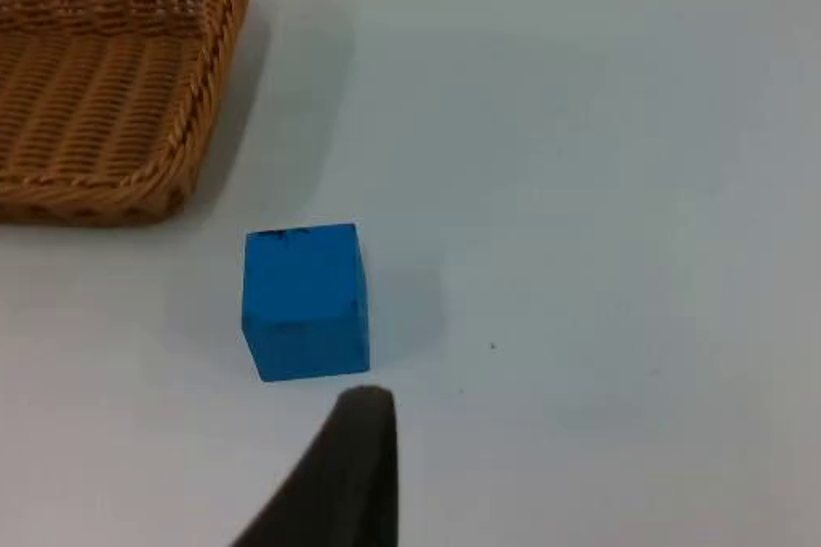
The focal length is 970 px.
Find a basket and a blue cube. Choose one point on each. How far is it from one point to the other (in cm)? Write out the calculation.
Basket: pixel (82, 43), depth ≈ 58.2 cm
Blue cube: pixel (303, 307), depth ≈ 40.1 cm
Difference across the image ≈ 20.6 cm
Depth difference = 58.2 - 40.1 = 18.1 cm
Total distance = √(difference across the image² + depth difference²) = √(20.6² + 18.1²) = 27.4 cm
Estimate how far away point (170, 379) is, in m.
0.440
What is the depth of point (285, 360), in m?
0.422
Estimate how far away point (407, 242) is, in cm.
48.3
